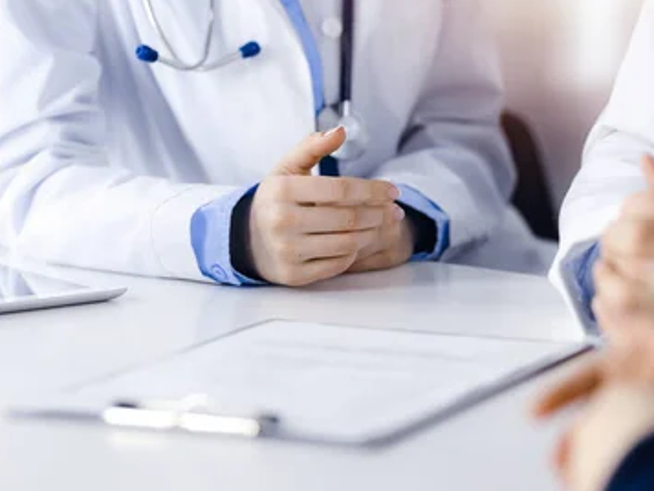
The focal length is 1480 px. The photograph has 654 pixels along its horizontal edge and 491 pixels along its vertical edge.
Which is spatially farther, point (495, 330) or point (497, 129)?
point (497, 129)

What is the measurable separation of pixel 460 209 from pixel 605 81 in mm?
654

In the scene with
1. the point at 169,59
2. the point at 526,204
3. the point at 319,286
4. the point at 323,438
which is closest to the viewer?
the point at 323,438

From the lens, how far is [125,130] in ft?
5.43

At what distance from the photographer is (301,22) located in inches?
61.3

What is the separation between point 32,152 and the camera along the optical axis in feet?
4.85

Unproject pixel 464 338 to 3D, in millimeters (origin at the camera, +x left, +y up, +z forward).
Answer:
(-95, -64, 1025)

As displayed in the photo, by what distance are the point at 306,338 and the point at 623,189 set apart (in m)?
0.34

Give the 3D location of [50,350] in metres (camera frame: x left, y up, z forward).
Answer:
(0.19, -0.07, 1.04)

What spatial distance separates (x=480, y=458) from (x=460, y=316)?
0.38 meters

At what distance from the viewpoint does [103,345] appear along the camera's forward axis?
1057 mm

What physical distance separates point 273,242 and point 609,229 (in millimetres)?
402

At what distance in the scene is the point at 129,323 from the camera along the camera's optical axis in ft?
3.75

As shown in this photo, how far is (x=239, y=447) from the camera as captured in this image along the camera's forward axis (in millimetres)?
795

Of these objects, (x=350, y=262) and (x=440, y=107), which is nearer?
(x=350, y=262)

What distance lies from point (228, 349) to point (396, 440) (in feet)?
0.76

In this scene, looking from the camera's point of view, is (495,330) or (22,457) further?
(495,330)

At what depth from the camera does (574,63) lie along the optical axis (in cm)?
213

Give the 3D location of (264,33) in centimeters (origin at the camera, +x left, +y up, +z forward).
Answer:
(7, 22, 155)

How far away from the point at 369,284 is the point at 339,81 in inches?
15.0

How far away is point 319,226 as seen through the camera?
4.18 feet

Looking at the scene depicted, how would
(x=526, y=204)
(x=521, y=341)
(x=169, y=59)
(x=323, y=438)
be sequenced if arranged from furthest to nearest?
(x=526, y=204) > (x=169, y=59) > (x=521, y=341) > (x=323, y=438)

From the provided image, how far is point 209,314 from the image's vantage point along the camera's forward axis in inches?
46.5
